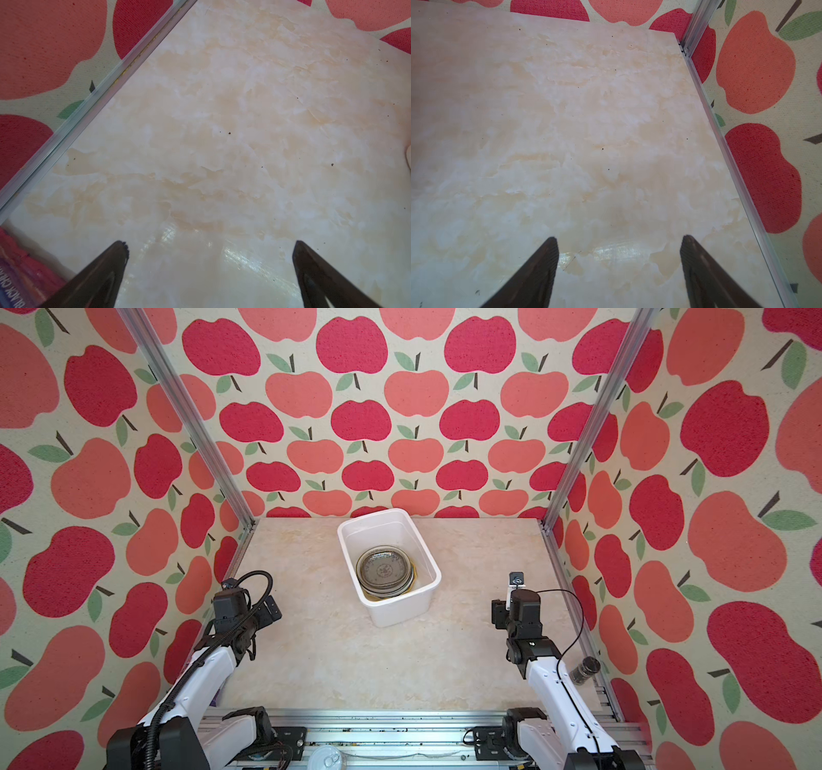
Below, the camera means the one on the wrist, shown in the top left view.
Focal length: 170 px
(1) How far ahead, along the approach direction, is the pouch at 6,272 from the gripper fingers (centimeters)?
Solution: 1.8 cm
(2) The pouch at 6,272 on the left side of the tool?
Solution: Yes
